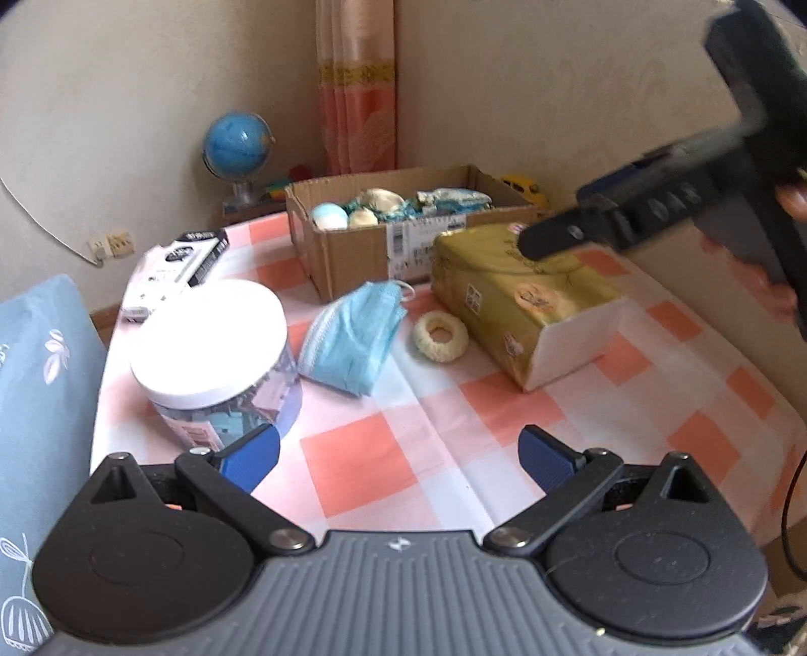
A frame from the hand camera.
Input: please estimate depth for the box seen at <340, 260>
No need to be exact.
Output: 30 cm.
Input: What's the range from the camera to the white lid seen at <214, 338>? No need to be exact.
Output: 19 cm.
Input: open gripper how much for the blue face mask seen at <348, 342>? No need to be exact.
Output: 6 cm.
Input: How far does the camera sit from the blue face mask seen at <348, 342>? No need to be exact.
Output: 25 cm.
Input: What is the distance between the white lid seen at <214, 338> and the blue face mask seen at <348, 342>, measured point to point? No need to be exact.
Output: 9 cm.
